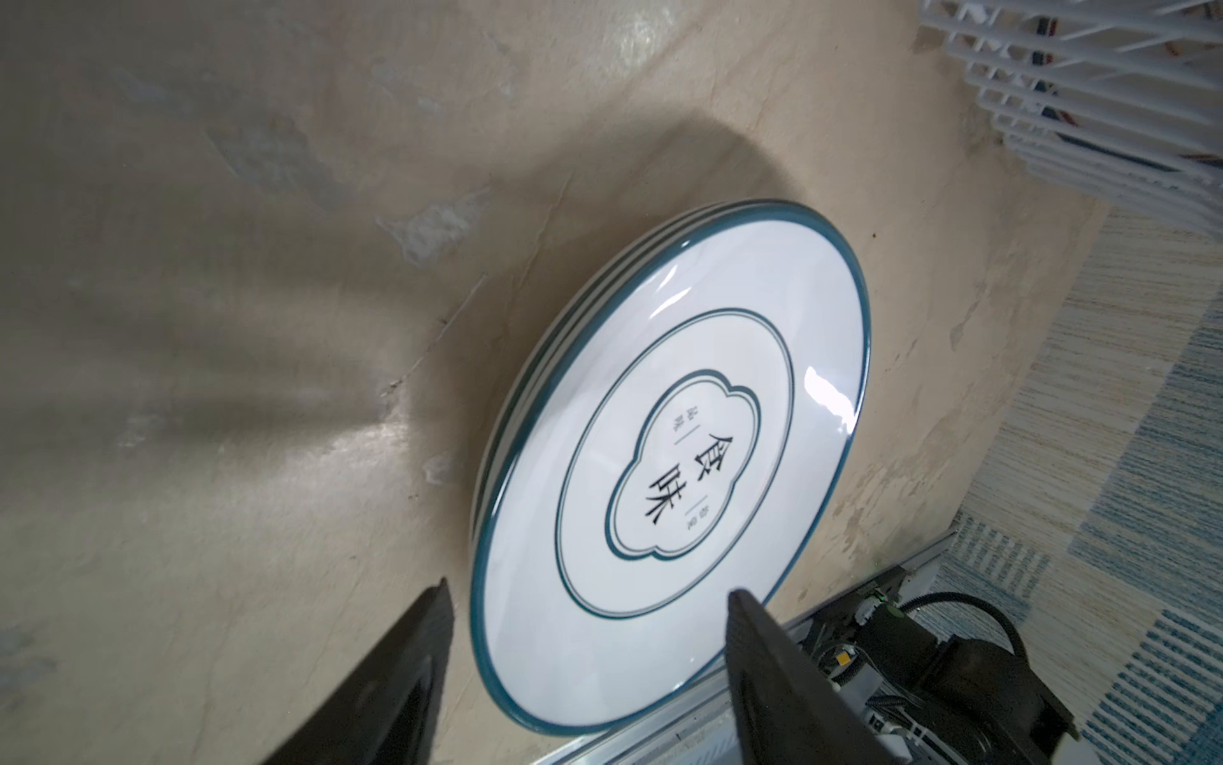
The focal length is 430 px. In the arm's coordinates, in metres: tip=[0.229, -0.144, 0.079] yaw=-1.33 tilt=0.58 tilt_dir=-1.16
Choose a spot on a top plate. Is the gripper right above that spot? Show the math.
Top plate: pixel (664, 476)
Where the gripper would land: (524, 519)
Error right in the picture ≈ 0.066 m
Error up in the picture ≈ -0.019 m (measured in the arm's xy plane; from this camera angle, the point appears above the landing spot)
Picture right, in the arm's axes = (cos(yaw), sin(yaw)) = (cos(-1.33), sin(-1.33)) = (0.238, -0.971)
Picture up, in the arm's axes = (-sin(yaw), cos(yaw)) = (0.971, 0.238)
Move = error right × picture right + error up × picture up = 0.066 × (0.238, -0.971) + (-0.019) × (0.971, 0.238) = (-0.003, -0.069) m
Goal = tip + move = (0.229, -0.144) + (-0.003, -0.069) = (0.226, -0.213) m
Distance to move = √((-0.003)² + (-0.069)²) = 0.069 m
Lined up (within 0.02 m)? 0.069 ≥ 0.02, so no
